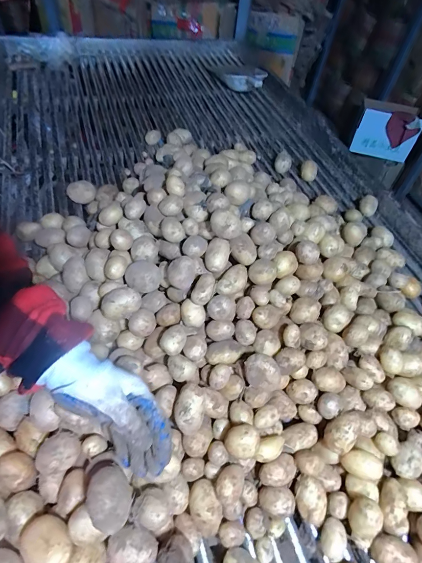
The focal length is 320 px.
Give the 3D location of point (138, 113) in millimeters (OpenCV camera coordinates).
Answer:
(-245, -567, 1072)

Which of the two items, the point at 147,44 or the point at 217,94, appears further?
the point at 147,44

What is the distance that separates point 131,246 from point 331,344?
38.4 cm

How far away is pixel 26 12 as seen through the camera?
1.765 metres

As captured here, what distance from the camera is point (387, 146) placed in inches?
79.71

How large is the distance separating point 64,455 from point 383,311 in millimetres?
585

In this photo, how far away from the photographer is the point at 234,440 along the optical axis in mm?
434

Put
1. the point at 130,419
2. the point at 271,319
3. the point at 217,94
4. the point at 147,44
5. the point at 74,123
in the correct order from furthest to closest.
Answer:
the point at 147,44 > the point at 217,94 > the point at 74,123 > the point at 271,319 > the point at 130,419

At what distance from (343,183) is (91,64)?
41.93 inches

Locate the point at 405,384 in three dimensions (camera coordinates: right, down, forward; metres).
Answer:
(0.298, 0.158, 0.487)

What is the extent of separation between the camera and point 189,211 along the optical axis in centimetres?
56.9

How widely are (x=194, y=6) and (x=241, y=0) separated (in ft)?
0.785

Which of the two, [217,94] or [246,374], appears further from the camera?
[217,94]

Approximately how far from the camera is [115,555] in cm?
35.4

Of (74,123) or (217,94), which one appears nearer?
(74,123)

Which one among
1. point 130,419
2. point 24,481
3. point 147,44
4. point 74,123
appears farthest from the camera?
point 147,44

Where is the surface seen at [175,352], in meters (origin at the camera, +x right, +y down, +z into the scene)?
(-0.054, 0.107, 0.483)

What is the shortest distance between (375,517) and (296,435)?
0.130 meters

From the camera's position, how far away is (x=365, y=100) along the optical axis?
226.6 centimetres

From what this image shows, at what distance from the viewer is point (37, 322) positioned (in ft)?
1.117

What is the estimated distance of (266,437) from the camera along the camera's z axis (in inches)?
18.12

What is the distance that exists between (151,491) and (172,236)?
0.364 m

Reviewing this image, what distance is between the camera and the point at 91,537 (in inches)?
14.17
